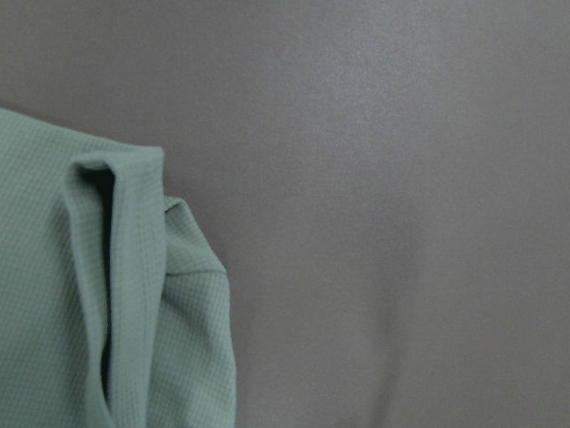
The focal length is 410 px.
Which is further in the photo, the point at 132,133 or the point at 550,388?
the point at 550,388

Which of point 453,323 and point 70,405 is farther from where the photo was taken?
point 453,323

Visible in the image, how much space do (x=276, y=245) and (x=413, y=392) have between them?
9.2 centimetres

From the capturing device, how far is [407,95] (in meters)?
0.19

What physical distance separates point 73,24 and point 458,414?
0.24 meters

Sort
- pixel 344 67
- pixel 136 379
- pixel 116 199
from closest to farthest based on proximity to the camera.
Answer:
1. pixel 116 199
2. pixel 136 379
3. pixel 344 67

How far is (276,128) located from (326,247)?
0.186ft

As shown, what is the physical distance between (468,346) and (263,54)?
6.44 inches

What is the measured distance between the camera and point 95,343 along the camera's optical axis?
0.14m

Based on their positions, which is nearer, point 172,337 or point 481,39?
point 172,337

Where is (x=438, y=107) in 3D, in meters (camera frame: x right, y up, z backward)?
(0.073, 0.050, -0.195)

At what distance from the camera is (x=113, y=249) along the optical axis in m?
0.13

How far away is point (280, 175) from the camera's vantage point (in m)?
0.18

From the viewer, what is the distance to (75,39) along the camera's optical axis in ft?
0.53

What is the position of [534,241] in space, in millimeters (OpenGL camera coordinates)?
(124, -14, -204)

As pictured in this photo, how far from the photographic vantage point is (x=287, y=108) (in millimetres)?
180

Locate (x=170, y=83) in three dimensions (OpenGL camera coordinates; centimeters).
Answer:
(-4.7, 5.4, -17.0)

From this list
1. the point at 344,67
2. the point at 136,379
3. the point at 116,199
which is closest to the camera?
the point at 116,199

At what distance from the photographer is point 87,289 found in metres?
0.13

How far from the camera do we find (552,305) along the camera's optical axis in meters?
0.20

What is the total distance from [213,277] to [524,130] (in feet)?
0.55

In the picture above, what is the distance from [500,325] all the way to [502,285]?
19 mm

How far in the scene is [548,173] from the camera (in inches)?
8.14
